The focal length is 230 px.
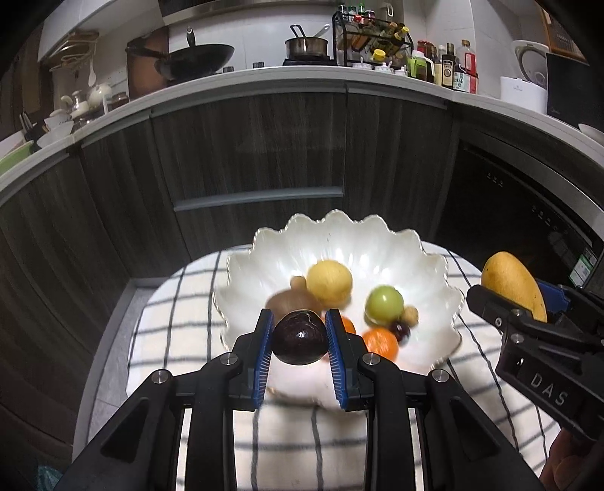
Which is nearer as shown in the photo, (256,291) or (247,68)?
(256,291)

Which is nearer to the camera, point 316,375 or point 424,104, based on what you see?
point 316,375

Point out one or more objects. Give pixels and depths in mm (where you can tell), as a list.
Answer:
- brown kiwi (287, 302): 245 mm
- dark purple round fruit (300, 337): 102 mm
- yellow lemon (329, 281): 268 mm
- green fruit (384, 305): 244 mm
- wok (200, 57)
- white scalloped bowl (264, 257): 324 mm

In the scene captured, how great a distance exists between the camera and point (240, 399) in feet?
0.201

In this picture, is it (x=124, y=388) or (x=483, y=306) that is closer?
(x=483, y=306)

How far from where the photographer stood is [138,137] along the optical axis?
1.769 ft

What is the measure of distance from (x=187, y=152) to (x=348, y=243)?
22.72 inches

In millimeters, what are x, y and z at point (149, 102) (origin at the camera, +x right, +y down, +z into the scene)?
(-441, -452, 464)

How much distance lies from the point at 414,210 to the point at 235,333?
0.806m

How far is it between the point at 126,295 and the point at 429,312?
3.843ft

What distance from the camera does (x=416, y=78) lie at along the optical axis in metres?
0.611

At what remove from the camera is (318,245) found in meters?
0.362

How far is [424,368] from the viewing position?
0.591 ft

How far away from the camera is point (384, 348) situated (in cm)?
21.1

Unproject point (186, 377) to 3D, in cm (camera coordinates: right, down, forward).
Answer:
(-4.1, 4.4, 6.9)

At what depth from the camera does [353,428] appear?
18.2 cm

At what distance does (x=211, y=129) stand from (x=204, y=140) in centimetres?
4.1

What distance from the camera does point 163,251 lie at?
0.835 m
